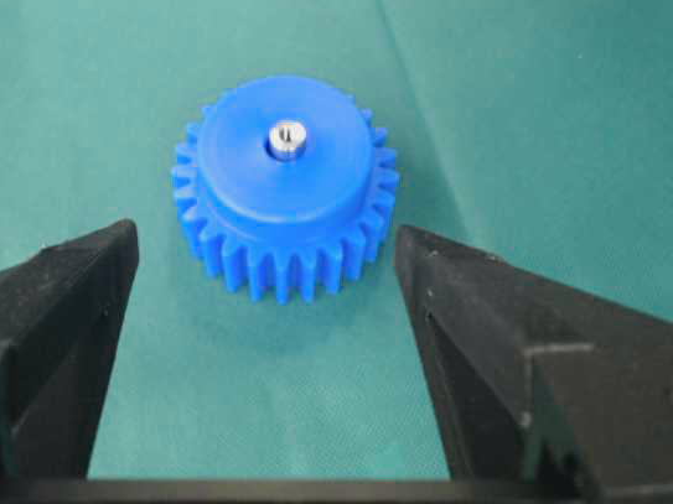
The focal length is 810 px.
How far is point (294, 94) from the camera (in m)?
0.277
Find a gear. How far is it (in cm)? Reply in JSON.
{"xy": [284, 186], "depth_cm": 25.9}
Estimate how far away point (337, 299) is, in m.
0.287
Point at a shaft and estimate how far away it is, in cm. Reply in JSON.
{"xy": [286, 138], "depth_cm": 26.7}
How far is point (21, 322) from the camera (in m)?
0.103
